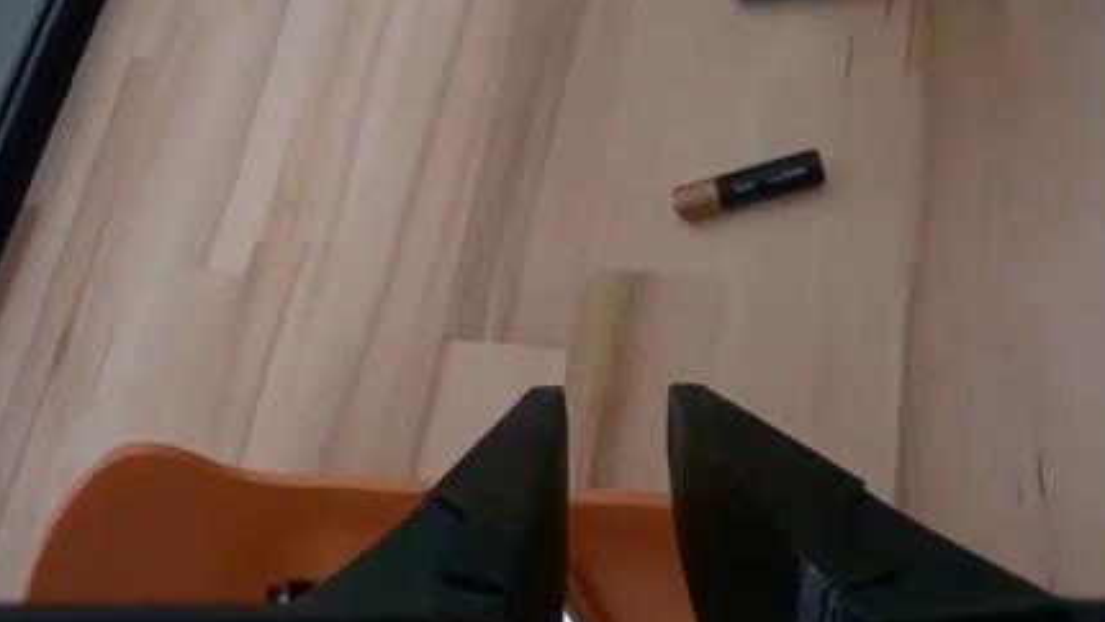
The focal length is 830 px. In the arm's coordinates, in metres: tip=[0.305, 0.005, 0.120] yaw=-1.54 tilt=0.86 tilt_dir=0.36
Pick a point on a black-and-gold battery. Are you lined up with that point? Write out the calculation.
Black-and-gold battery: at (790, 173)
Where the gripper would land if it went straight down: (743, 550)
Offset right in the image ~ 0.026 m
Offset up in the image ~ 0.099 m
Image right, in the arm's axes = (cos(yaw), sin(yaw)) = (cos(-1.54), sin(-1.54)) = (0.031, -1.000)
Image up, in the arm's axes = (-sin(yaw), cos(yaw)) = (1.000, 0.031)
Move = offset right * image right + offset up * image up = 0.026 * (0.031, -1.000) + 0.099 * (1.000, 0.031) = (0.100, -0.023) m
Target = tip + move = (0.305, 0.005) + (0.100, -0.023) = (0.405, -0.018) m
Distance to move = sqrt(0.100**2 + (-0.023)**2) = 0.103 m
Lined up (within 0.02 m)? 0.103 >= 0.02, so no
